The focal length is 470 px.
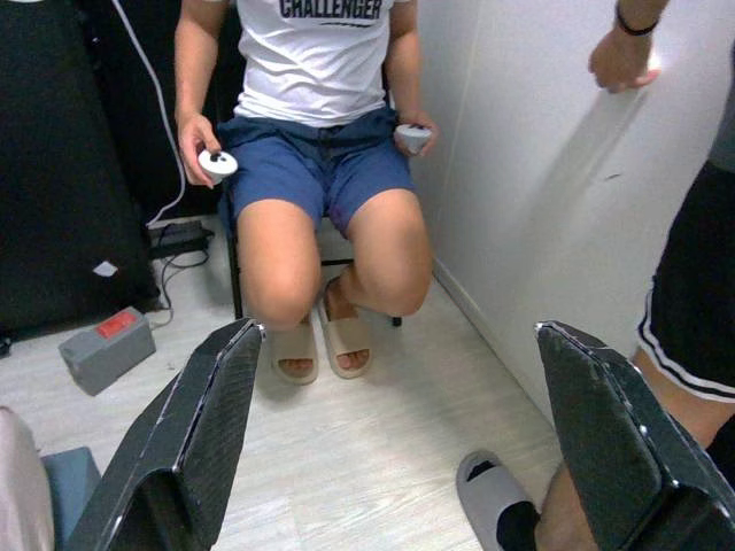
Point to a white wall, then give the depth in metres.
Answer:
[540, 173], 0.948 metres

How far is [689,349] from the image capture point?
445 millimetres

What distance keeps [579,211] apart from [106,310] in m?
1.08

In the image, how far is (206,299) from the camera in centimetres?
128.9

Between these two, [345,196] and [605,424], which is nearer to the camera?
[605,424]

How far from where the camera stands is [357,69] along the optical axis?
0.90 meters

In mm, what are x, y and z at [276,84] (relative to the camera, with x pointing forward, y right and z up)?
(883, -180, 364)

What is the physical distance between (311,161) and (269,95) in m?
0.15

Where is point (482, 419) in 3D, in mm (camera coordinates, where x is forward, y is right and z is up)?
(1066, 257, -330)

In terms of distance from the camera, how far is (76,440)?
93.8 centimetres

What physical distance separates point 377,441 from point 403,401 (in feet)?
0.40

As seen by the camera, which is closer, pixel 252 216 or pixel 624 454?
pixel 624 454

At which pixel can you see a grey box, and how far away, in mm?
[106, 348], 984 mm

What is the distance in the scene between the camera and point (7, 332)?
104.7cm

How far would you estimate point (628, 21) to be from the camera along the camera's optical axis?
554 millimetres

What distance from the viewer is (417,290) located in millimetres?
820

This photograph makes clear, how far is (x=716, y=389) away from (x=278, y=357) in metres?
0.85

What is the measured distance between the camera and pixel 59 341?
3.635ft

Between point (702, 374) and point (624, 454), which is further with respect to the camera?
point (702, 374)
